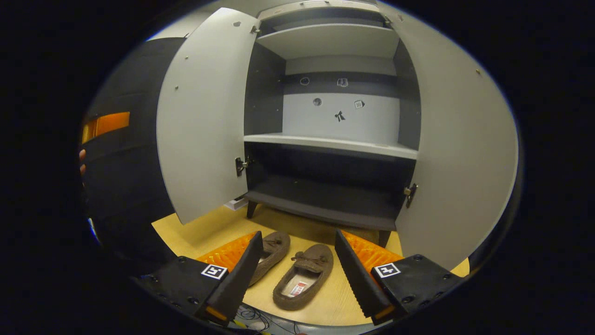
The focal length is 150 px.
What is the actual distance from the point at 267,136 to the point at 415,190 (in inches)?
15.93

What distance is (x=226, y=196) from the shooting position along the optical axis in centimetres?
38.8

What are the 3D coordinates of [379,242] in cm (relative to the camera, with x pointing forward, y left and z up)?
(34.1, -24.0, -23.7)

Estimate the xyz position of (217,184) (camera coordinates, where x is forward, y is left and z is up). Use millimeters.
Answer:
(358, 217, -42)

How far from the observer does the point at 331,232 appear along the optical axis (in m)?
0.433

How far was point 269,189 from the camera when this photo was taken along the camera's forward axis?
1.644ft

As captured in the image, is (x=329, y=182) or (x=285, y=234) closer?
(x=285, y=234)

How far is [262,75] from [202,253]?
708 mm

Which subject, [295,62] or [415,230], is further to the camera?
[295,62]

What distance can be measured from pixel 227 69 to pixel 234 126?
0.207 metres

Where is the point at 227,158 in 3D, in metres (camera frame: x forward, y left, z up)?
(0.383, 0.196, 0.039)

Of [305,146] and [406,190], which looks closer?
[406,190]

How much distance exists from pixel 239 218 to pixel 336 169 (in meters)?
0.439

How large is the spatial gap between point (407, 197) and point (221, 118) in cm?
50.8

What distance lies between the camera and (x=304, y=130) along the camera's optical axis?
0.639 m

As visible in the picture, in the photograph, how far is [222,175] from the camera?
372 millimetres

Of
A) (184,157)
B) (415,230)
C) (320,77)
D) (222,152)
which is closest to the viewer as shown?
(415,230)

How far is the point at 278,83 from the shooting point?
0.555 m

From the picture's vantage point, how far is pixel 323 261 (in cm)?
27.3

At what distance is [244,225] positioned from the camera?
1.499ft

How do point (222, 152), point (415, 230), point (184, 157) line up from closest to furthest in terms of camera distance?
1. point (415, 230)
2. point (184, 157)
3. point (222, 152)

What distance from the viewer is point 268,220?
498 mm

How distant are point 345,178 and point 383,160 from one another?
7.09 inches
